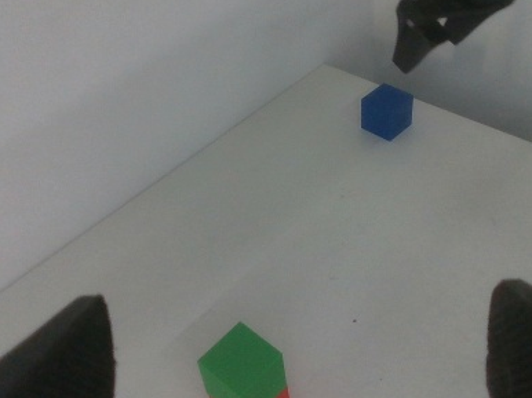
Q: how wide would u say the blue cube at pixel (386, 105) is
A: Just about 7.5 centimetres.
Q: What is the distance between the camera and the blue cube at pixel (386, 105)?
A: Roughly 85.1 centimetres.
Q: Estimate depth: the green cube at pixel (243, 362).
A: Approximately 50.6 centimetres.
